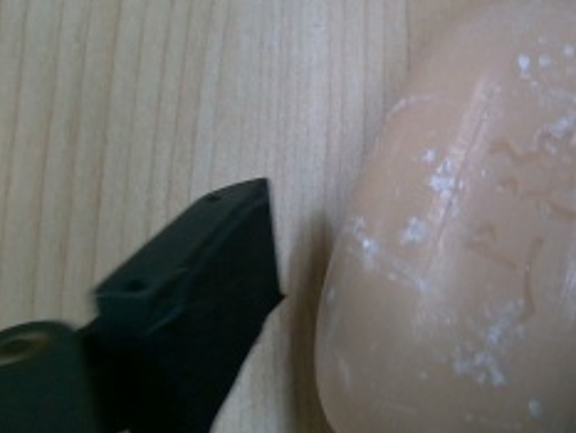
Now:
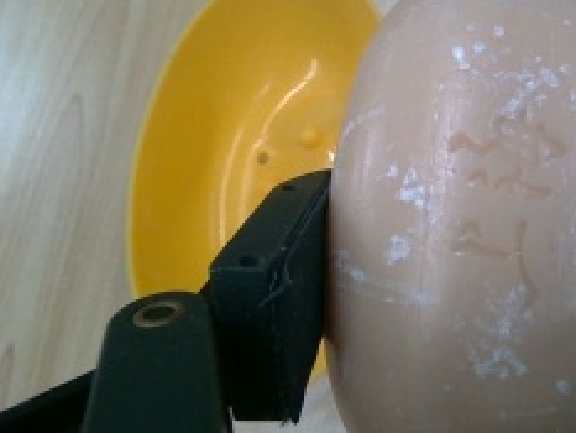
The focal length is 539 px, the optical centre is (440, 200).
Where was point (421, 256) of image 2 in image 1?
moved
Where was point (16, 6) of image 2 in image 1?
out of view
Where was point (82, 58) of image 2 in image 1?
out of view
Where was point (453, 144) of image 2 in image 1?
moved
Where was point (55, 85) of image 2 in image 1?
out of view
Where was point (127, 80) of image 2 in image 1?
out of view
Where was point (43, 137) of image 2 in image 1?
out of view
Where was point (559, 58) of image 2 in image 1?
moved
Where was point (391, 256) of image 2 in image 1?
moved
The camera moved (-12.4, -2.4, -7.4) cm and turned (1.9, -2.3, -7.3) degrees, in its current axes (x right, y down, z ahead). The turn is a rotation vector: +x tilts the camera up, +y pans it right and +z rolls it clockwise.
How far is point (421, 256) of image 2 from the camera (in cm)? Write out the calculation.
Same point in image 1: it moved, so can't triangulate
Depth ~ 7.5 cm
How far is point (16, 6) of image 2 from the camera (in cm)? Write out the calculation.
Same point in image 1: out of view, so can't triangulate
Depth ~ 22.6 cm
